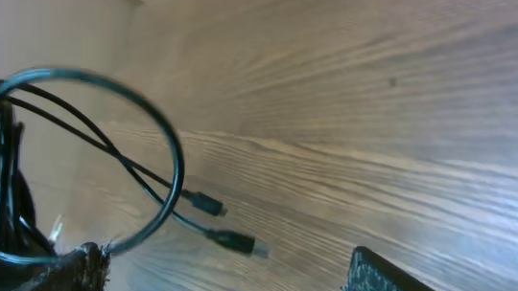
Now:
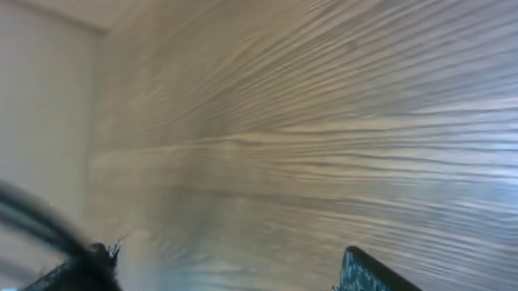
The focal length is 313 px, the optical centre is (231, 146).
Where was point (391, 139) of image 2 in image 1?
[411, 181]
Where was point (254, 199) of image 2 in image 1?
[258, 204]
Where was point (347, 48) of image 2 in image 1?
[388, 82]
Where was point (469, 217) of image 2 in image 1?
[472, 274]
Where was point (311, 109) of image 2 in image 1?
[336, 132]
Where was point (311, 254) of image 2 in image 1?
[303, 271]
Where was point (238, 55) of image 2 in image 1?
[274, 61]
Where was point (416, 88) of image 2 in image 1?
[448, 139]
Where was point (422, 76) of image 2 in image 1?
[457, 128]
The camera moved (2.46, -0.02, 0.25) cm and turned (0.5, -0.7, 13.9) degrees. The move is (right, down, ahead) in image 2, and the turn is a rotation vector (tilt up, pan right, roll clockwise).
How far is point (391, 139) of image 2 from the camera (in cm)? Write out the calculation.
In image 1: (411, 181)
Lens distortion: small
With the camera's turn undone = (411, 181) rotated by (-0.5, 0.7, -13.9) degrees = (420, 139)
Shift in x = 420 − 391 = 29 px
Pixels from centre = 420 − 231 = 189 px
Depth = (focal length × move right − pixels from centre × move ahead) ÷ shift = (313 × 2.46 − 189 × 0.25) ÷ 29 = (769.98 − 47.25) ÷ 29 = 722.73 ÷ 29 = 24.9 cm
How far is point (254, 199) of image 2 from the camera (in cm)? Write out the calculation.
In image 1: (258, 204)
Lens distortion: small
With the camera's turn undone = (258, 204) rotated by (-0.5, 0.7, -13.9) degrees = (275, 198)
Shift in x = 275 − 254 = 21 px
Pixels from centre = 275 − 231 = 44 px
Depth = (focal length × move right − pixels from centre × move ahead) ÷ shift = (313 × 2.46 − 44 × 0.25) ÷ 21 = (769.98 − 11) ÷ 21 = 758.98 ÷ 21 = 36.1 cm
